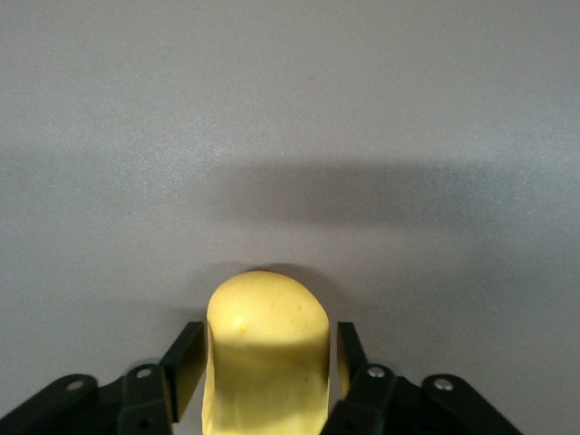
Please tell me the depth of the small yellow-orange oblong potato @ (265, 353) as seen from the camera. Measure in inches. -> About 5.3 inches
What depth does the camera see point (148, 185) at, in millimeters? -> About 163 millimeters
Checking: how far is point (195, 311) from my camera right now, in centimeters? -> About 17.0 centimeters
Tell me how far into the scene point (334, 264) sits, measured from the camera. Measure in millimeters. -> About 166 millimeters
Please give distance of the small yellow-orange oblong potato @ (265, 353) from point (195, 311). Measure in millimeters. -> About 52 millimeters
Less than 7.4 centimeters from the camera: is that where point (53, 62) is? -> No
